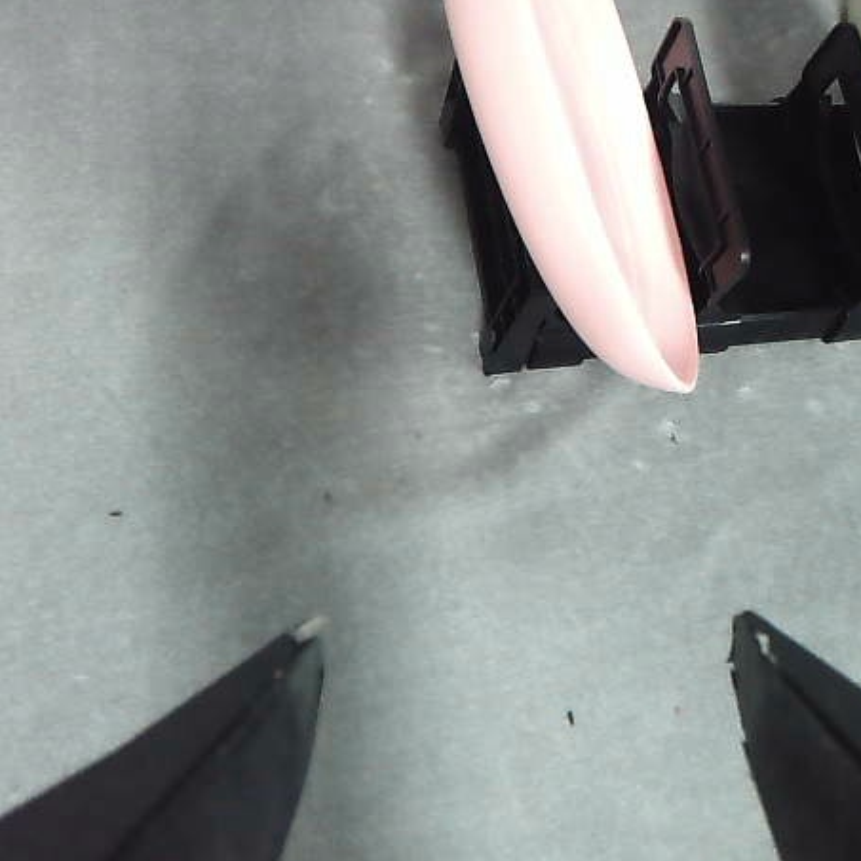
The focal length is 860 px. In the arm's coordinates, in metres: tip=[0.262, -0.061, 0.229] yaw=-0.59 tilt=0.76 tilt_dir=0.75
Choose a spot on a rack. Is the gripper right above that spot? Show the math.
Rack: pixel (763, 208)
Going straight down, the gripper lands at: (411, 723)
Offset right in the image: about 0.150 m
Offset up in the image: about 0.227 m
Image right, in the arm's axes = (cos(yaw), sin(yaw)) = (cos(-0.59), sin(-0.59)) = (0.831, -0.556)
Image up, in the arm's axes = (-sin(yaw), cos(yaw)) = (0.556, 0.831)
Move = offset right * image right + offset up * image up = 0.150 * (0.831, -0.556) + 0.227 * (0.556, 0.831) = (0.251, 0.105) m
Target = tip + move = (0.262, -0.061) + (0.251, 0.105) = (0.513, 0.044) m
Distance to move = sqrt(0.251^2 + 0.105^2) = 0.272 m
Lined up (within 0.02 m)? 0.272 >= 0.02, so no
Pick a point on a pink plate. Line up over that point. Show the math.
Pink plate: pixel (573, 170)
Going straight down, the gripper lands at: (411, 723)
Offset right in the image: about 0.021 m
Offset up in the image: about 0.121 m
Image right, in the arm's axes = (cos(yaw), sin(yaw)) = (cos(-0.59), sin(-0.59)) = (0.831, -0.556)
Image up, in the arm's axes = (-sin(yaw), cos(yaw)) = (0.556, 0.831)
Move = offset right * image right + offset up * image up = 0.021 * (0.831, -0.556) + 0.121 * (0.556, 0.831) = (0.085, 0.089) m
Target = tip + move = (0.262, -0.061) + (0.085, 0.089) = (0.347, 0.028) m
Distance to move = sqrt(0.085^2 + 0.089^2) = 0.123 m
Lined up already (within 0.02 m)? 0.123 >= 0.02, so no
